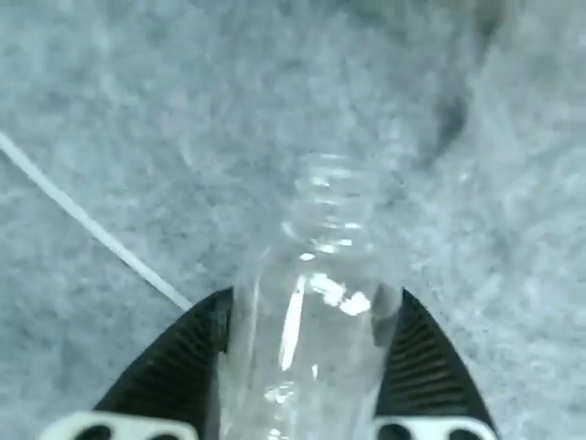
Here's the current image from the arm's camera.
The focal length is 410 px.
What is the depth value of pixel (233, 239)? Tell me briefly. Somewhere near 12.0 cm.
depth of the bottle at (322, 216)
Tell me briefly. Somewhere near 11.2 cm.
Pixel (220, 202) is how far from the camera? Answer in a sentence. Its depth is about 11.6 cm.
